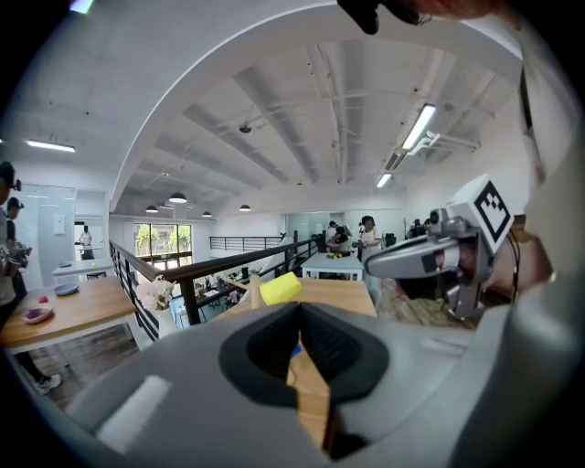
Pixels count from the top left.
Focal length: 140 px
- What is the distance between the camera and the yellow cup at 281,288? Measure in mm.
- 287 millimeters
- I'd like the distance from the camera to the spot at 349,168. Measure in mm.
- 4673 millimeters
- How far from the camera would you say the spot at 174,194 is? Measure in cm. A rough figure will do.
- 304 centimeters
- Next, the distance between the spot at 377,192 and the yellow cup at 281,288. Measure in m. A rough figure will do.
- 6.58 meters
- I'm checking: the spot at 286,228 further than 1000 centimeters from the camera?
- nope
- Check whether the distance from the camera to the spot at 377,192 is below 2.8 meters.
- nope
